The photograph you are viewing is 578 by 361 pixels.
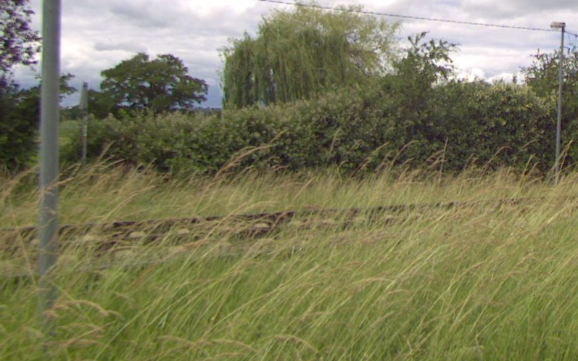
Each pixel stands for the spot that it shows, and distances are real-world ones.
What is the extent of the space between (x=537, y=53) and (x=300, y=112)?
13145mm

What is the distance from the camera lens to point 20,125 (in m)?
19.4

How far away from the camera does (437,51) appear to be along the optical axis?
25.0 m

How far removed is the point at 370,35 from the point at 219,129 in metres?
38.4

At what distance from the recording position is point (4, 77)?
20856mm

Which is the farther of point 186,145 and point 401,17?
point 401,17

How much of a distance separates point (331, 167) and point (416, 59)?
17.2 ft

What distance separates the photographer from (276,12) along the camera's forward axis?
197ft

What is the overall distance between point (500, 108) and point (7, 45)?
16.7 meters

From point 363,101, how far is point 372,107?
0.38 m

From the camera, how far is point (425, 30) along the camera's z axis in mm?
24700

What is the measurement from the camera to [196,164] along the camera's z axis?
834 inches

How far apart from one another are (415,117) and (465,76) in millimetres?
3763

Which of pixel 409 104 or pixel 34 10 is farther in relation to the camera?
pixel 409 104

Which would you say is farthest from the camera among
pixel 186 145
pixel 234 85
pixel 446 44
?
pixel 234 85

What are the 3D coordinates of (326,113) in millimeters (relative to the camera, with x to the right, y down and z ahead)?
(1280, -2131, 23870)

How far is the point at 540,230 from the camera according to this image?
5384mm

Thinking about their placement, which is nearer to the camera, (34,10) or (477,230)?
(477,230)

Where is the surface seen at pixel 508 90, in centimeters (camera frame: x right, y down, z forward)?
(857, -338, 2712)

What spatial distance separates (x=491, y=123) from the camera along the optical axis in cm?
2678

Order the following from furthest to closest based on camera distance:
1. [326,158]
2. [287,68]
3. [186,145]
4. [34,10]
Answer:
[287,68] → [326,158] → [186,145] → [34,10]

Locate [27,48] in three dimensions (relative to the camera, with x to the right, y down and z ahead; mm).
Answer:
(-6211, -3134, 19118)

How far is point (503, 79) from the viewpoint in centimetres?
2770
